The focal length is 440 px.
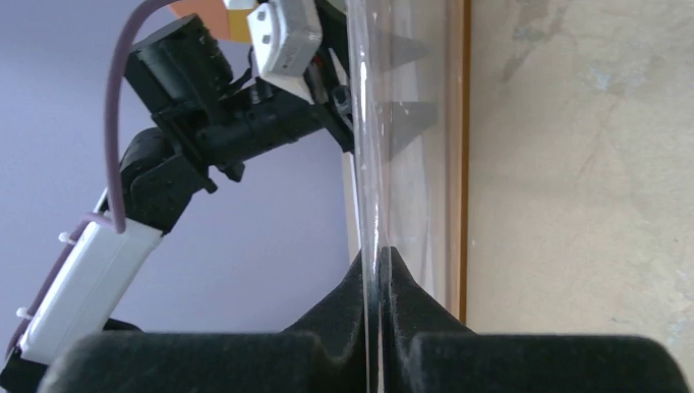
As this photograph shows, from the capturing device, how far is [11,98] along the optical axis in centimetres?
72.3

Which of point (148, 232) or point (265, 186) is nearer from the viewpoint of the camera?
point (148, 232)

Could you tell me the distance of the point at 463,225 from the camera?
0.383 m

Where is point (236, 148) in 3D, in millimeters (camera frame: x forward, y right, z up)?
(370, -89, 39)

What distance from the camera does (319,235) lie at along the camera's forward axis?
34.62 inches

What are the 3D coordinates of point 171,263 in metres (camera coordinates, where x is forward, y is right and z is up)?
(0.817, -0.314, -0.120)

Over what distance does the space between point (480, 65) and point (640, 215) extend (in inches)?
6.78

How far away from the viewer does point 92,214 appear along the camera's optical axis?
37.8 centimetres

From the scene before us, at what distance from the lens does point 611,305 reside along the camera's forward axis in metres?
0.228

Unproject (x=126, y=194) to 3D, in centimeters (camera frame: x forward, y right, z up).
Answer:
(36.4, -17.4, 0.1)

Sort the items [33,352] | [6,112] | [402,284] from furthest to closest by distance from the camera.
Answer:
[6,112]
[33,352]
[402,284]

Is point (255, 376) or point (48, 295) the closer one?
point (255, 376)

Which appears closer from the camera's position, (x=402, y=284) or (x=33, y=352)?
(x=402, y=284)

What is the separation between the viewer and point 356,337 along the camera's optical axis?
0.076 meters

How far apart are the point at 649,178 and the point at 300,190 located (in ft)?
2.280

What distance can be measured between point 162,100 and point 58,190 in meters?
0.528

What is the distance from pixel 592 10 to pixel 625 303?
0.155 metres

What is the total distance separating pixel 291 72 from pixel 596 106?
0.612 ft

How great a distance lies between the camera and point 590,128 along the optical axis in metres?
0.231

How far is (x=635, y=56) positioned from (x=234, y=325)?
817mm

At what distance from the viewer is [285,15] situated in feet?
0.900

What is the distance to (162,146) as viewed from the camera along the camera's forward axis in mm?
368

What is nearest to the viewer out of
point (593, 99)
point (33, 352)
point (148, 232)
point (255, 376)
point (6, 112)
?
point (255, 376)
